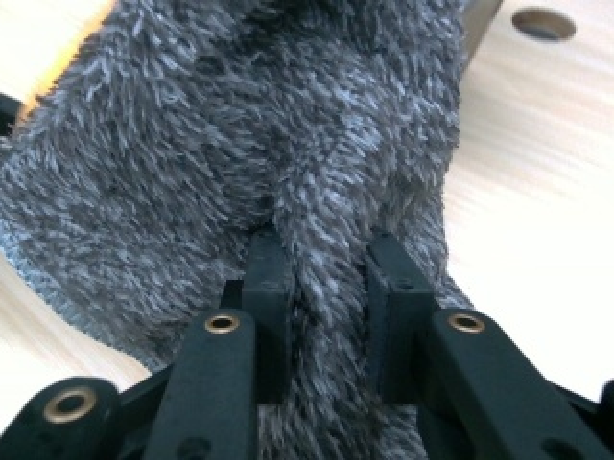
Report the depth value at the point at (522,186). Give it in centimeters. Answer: 25.6cm
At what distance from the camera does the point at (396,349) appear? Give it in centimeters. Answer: 7.8cm
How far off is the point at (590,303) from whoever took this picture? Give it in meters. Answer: 0.216m
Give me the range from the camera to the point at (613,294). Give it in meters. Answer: 0.219m
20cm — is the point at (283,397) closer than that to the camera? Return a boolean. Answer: true
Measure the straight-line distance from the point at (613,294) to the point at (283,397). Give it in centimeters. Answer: 21.2cm
